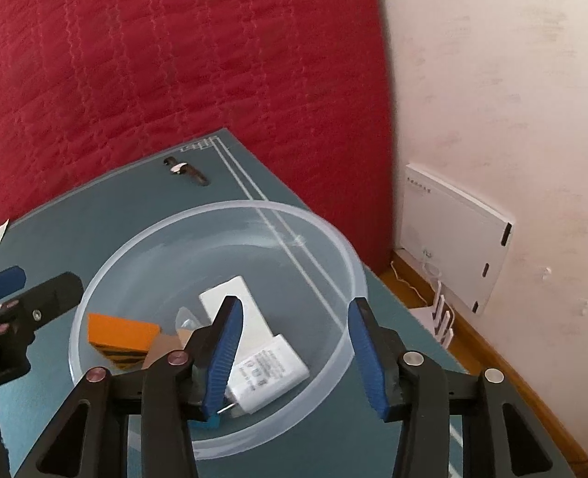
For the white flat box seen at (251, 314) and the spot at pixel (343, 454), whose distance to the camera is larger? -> The white flat box seen at (251, 314)
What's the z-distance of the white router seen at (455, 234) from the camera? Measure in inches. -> Approx. 29.0 inches
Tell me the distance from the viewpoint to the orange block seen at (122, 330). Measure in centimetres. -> Approx. 17.4 centimetres
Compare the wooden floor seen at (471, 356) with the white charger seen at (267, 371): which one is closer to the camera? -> The white charger
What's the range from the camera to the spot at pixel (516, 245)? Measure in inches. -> Approx. 21.5 inches
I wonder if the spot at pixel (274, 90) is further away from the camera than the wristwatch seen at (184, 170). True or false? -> True
